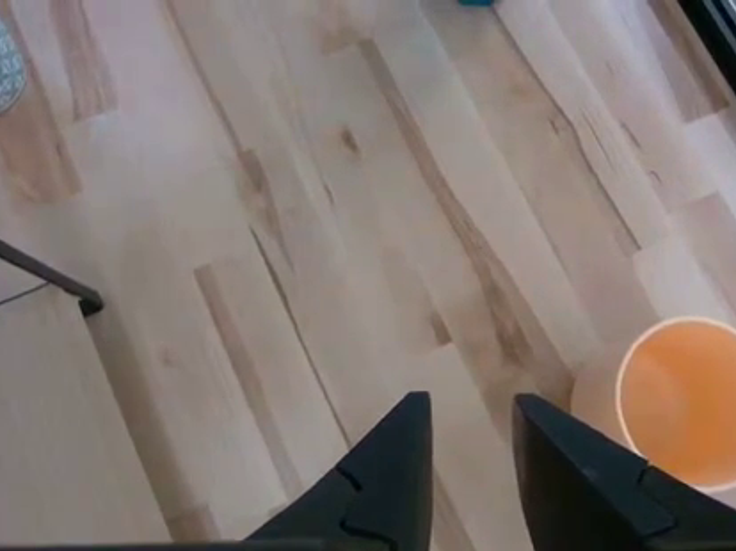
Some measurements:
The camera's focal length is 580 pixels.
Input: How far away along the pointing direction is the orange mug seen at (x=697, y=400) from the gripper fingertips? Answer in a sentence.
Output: Depth-wise, along the approach, the orange mug seen at (x=697, y=400) lies in front of the fingers by 21.1cm.
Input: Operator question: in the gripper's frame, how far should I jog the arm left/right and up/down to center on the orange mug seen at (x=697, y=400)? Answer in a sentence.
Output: Aligning the claw with the orange mug seen at (x=697, y=400) in the tool frame takes 14.8cm right and 11.1cm down.
